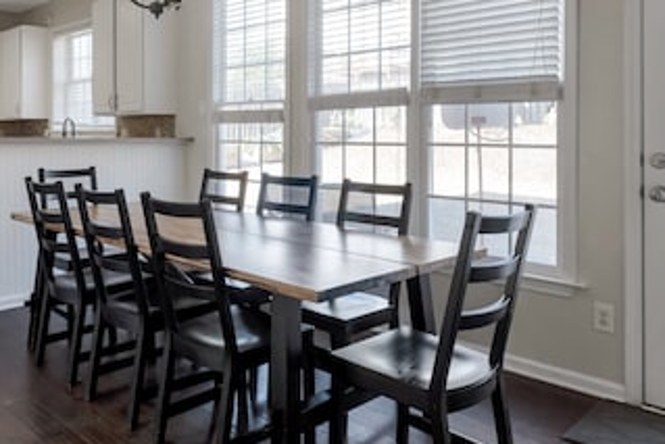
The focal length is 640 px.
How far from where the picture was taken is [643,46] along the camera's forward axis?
281 cm

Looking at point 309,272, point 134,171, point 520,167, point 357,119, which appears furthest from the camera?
point 134,171

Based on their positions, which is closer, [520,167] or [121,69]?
[520,167]

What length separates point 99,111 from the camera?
5145mm

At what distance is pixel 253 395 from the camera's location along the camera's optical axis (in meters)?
2.80

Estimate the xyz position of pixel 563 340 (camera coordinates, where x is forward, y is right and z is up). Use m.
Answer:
(3.20, 1.04, -0.52)

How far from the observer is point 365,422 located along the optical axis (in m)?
2.74

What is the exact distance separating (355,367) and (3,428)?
1.49 meters

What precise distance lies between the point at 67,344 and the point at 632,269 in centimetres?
281

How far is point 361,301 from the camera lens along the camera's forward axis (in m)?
2.77

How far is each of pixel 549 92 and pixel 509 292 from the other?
4.58ft

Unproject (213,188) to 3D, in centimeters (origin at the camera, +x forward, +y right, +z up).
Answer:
(445, -85, 24)

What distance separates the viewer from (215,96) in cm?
468

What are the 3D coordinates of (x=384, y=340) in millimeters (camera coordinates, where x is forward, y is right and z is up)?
(2310, 164, -398)

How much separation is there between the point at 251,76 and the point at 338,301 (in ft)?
7.32

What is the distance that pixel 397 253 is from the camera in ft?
7.78

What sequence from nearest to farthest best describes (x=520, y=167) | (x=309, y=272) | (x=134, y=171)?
(x=309, y=272)
(x=520, y=167)
(x=134, y=171)

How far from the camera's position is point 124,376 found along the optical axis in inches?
121

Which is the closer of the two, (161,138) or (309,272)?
(309,272)

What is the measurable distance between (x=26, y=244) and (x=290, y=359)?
292 cm

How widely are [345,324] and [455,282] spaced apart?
2.32 feet

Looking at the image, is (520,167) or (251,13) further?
(251,13)

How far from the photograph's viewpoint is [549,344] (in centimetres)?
325
